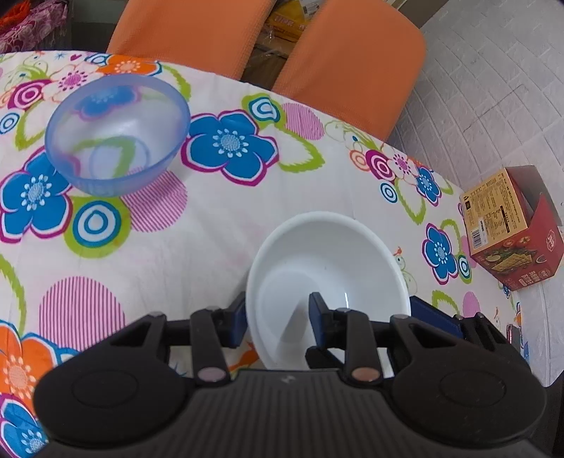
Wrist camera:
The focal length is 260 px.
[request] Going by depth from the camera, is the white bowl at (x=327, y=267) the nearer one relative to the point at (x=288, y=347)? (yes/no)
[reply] no
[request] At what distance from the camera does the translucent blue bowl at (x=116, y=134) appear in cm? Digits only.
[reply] 16.4
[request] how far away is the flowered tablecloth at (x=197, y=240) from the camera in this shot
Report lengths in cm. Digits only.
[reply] 16.8
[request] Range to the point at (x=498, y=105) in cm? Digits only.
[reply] 48.8
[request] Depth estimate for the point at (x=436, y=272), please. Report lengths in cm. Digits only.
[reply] 27.8
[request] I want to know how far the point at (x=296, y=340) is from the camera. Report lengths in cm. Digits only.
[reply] 15.8
